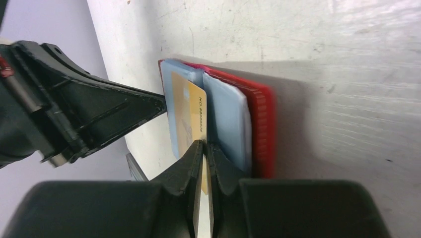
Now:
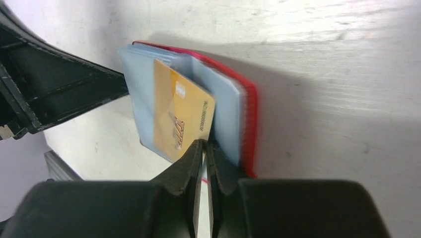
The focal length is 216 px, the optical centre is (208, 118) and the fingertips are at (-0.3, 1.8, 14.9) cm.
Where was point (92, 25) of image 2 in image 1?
[148, 51]
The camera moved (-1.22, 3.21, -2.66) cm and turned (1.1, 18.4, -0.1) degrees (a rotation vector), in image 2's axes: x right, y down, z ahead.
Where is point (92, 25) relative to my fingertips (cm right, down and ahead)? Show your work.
Match in image 1: (148, 51)
Lens distortion: small
Without the rotation = (148, 51) rotated by (-1.1, -18.4, 0.1) degrees = (64, 45)
Parallax in x = 64 − 92 = -28 px
Pixels from centre = 64 − 208 = -144 px
Depth = (focal length × move right − pixels from centre × move ahead) ÷ parallax = (216 × (-1.22) − (-144) × (-2.66)) ÷ (-28) = (-263.52 − 383.04) ÷ (-28) = -646.56 ÷ (-28) = 23.1 cm
Right of the camera ≈ -12.6 cm
Down from the camera ≈ -10.1 cm
Offset = (right, down, depth) − fingertips = (-12.6, -10.1, 23.1) − (-0.3, 1.8, 14.9) = (-12.3, -11.9, 8.2) cm
Would the fingertips close on that exact spot? no
